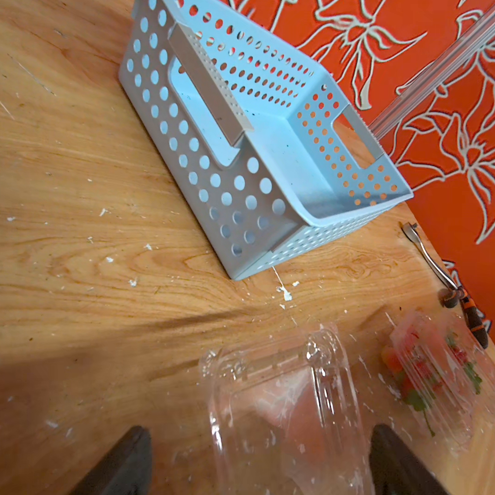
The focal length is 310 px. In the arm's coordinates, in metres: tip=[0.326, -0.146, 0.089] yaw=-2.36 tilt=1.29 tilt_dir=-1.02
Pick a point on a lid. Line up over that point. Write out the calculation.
Lid: at (291, 380)
Spot straight below the gripper: (159, 480)
Offset right in the image ≈ 0.085 m
Offset up in the image ≈ 0.065 m
Image right, in the arm's axes = (cos(yaw), sin(yaw)) = (cos(-2.36), sin(-2.36)) = (-0.710, -0.704)
Image up, in the arm's axes = (-sin(yaw), cos(yaw)) = (0.704, -0.710)
Move = offset right × image right + offset up × image up = 0.085 × (-0.710, -0.704) + 0.065 × (0.704, -0.710) = (-0.015, -0.106) m
New position = tip + move = (0.326, -0.146) + (-0.015, -0.106) = (0.311, -0.252) m
Distance to move = √((-0.015)² + (-0.106)²) = 0.107 m
Lined up already (within 0.02 m)? 0.107 ≥ 0.02, so no
